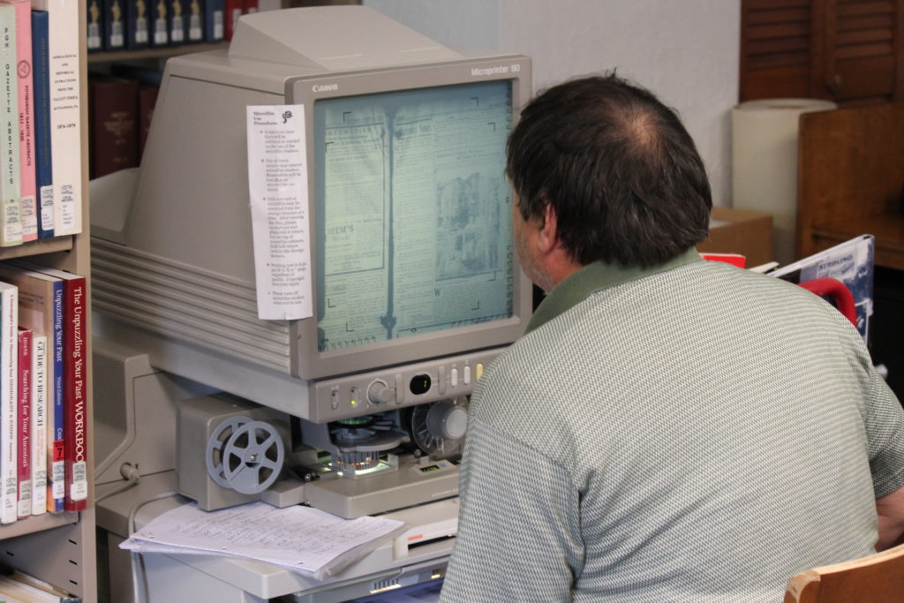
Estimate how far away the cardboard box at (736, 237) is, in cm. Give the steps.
Endpoints: (698, 247), (773, 247)
Actual size ≈ 12.5 cm
Size in the image = 773 − 698 = 75 px
Focal length ≈ 2720 px
Depth = focal length × actual size ÷ size in the image = 2720 × 12.5 ÷ 75 = 453.3 cm
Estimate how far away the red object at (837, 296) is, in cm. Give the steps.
Endpoints: (798, 283), (857, 326)
Actual size ≈ 9.0 cm
Size in the image = √((857 − 798)² + (326 − 283)²) = 73 px
Depth = focal length × actual size ÷ size in the image = 2720 × 9.0 ÷ 73 = 335.3 cm
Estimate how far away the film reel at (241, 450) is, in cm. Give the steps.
Endpoints: (205, 453), (285, 453)
Actual size ≈ 9.1 cm
Size in the image = 285 − 205 = 80 px
Depth = focal length × actual size ÷ size in the image = 2720 × 9.1 ÷ 80 = 309.4 cm
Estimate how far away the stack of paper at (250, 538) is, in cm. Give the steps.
Endpoints: (121, 547), (403, 524)
Actual size ≈ 31.8 cm
Size in the image = √((403 − 121)² + (547 − 524)²) = 283 px
Depth = focal length × actual size ÷ size in the image = 2720 × 31.8 ÷ 283 = 305.6 cm
